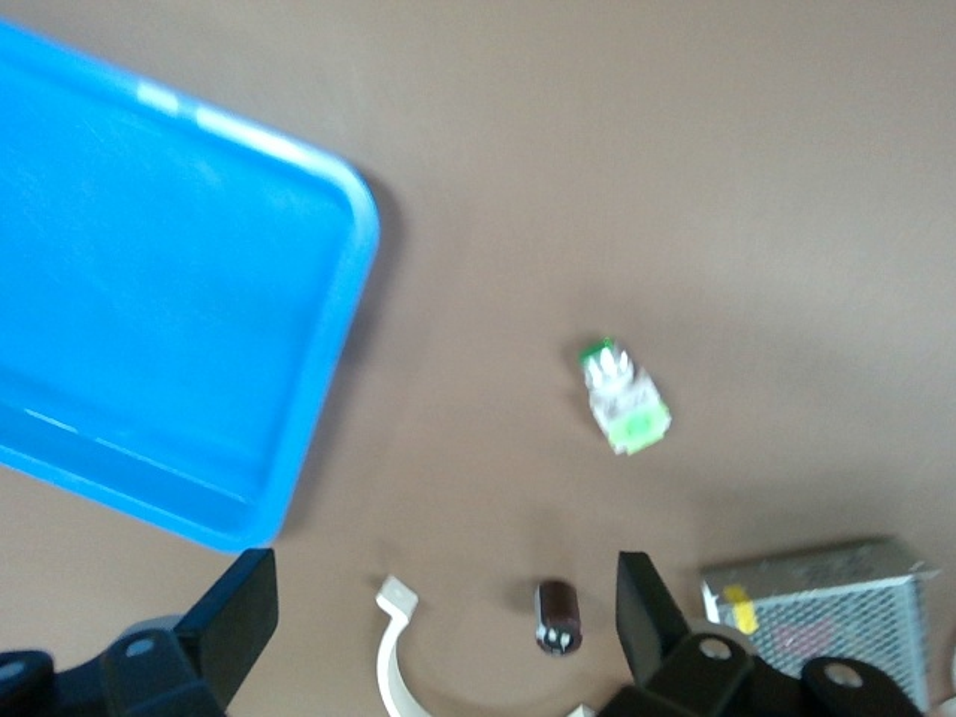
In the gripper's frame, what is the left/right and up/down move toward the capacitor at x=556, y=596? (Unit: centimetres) 5.9 centimetres right, 11.2 centimetres down
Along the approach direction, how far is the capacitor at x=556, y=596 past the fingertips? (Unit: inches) 8.4 inches
